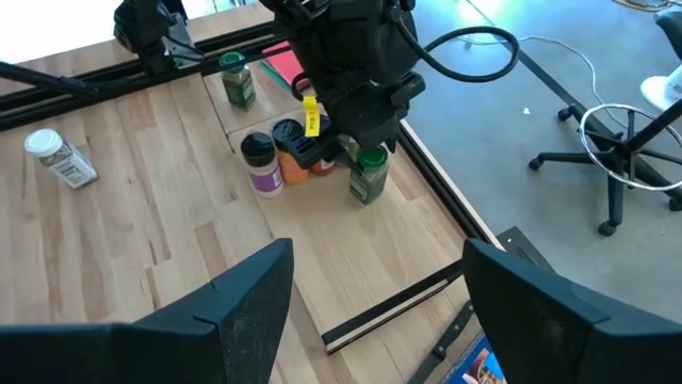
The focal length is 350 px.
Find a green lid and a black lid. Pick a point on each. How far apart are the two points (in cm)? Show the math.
Green lid: at (373, 158), depth ≈ 46.5 cm
Black lid: at (257, 145), depth ≈ 46.8 cm
Gap across the image ≈ 15.8 cm
Depth gap = 46.8 - 46.5 = 0.3 cm
Total distance = √(gap across the image² + depth gap²) = √(15.8² + 0.3²) = 15.8 cm
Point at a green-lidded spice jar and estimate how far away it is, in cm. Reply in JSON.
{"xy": [368, 180], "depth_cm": 48.6}
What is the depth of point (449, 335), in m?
0.501
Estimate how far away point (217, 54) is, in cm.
77.2
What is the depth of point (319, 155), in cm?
41.4
